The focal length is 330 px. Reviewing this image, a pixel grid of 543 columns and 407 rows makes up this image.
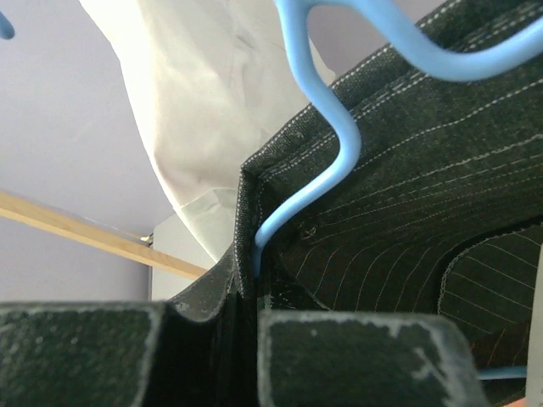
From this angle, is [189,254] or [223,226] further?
[189,254]

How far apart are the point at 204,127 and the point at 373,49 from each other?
499 millimetres

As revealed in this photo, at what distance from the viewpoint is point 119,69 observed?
553mm

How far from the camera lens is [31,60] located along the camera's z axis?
511 mm

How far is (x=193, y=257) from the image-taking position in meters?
0.751

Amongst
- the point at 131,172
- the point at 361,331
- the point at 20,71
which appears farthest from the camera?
the point at 131,172

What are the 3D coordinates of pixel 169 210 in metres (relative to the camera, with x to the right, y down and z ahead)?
(-0.263, 0.013, 0.864)

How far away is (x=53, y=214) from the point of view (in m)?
0.401

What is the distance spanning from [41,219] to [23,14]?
0.305m

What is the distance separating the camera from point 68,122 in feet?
1.993

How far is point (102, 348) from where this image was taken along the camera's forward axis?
0.035 m

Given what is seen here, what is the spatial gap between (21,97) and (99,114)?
0.118 metres

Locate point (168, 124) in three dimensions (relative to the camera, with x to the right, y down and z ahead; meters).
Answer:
(-0.069, -0.055, 0.223)

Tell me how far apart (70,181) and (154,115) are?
2.002ft

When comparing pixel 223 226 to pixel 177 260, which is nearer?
pixel 223 226

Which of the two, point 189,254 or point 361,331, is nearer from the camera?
point 361,331

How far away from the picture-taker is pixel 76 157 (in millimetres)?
671

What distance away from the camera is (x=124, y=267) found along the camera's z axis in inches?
32.63

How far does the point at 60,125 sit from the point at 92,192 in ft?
0.626

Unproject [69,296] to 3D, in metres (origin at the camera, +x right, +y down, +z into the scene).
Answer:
(-0.417, 0.189, 0.684)

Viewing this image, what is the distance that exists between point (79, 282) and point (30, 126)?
13.09 inches

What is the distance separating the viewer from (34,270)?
651mm

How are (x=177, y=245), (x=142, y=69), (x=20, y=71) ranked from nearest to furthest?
(x=142, y=69) < (x=20, y=71) < (x=177, y=245)
